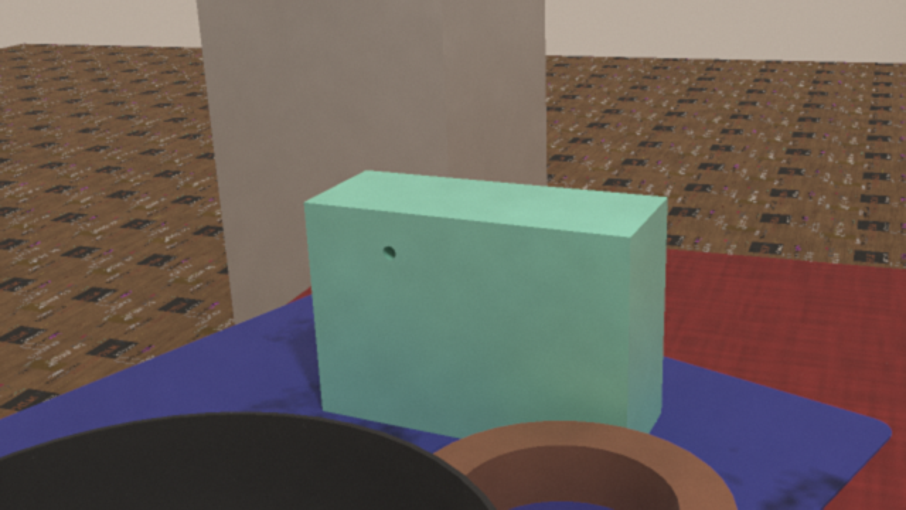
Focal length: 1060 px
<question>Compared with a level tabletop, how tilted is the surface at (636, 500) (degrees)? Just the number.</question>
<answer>90</answer>
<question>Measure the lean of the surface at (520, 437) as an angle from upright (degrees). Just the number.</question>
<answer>90</answer>
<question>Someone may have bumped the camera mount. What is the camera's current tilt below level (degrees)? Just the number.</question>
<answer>20</answer>
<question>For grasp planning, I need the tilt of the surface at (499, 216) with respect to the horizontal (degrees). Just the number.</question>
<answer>1</answer>
